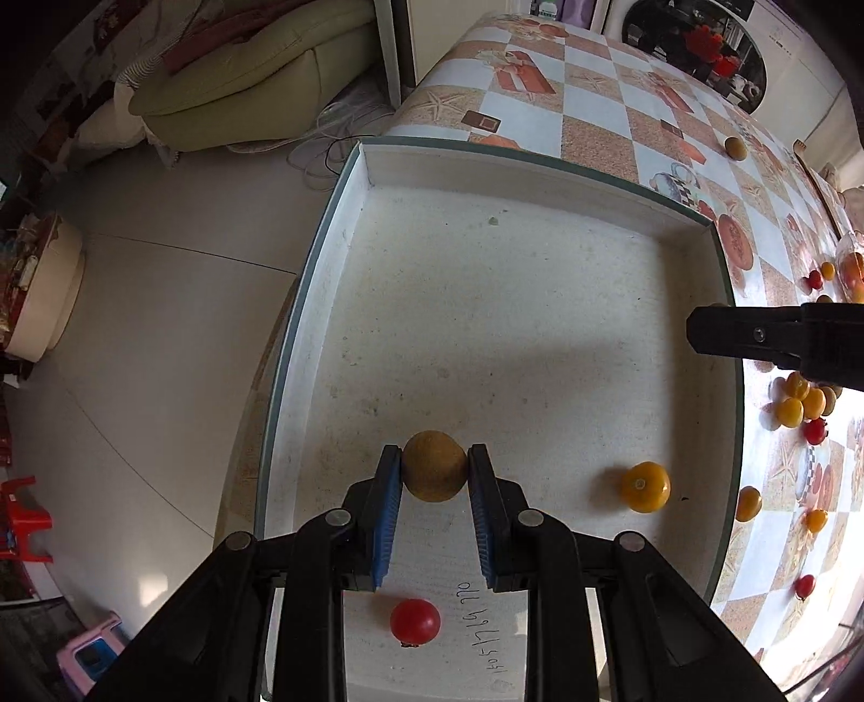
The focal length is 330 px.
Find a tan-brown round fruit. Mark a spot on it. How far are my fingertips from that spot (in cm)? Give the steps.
Where the fingertips would meet: pixel (434, 455), depth: about 13.1 cm
Tan-brown round fruit: pixel (435, 466), depth: about 10.8 cm
Ahead = object depth - fingertip depth = 10.8 - 13.1 = -2.3 cm
Right of the fingertips: about 0.0 cm
Down from the fingertips: about -0.2 cm
Straight-line distance = sqrt(ahead^2 + right^2 + down^2) = sqrt((-2.3)^2 + 0.0^2 + (-0.2)^2) = 2.3 cm
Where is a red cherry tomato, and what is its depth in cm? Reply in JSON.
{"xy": [414, 621], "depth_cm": 10.7}
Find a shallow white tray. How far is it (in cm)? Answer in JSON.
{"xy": [540, 303], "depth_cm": 15.3}
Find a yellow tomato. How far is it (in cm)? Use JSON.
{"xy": [644, 486], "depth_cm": 11.6}
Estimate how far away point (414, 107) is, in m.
0.193
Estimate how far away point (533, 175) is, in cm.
14.8
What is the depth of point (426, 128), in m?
0.185
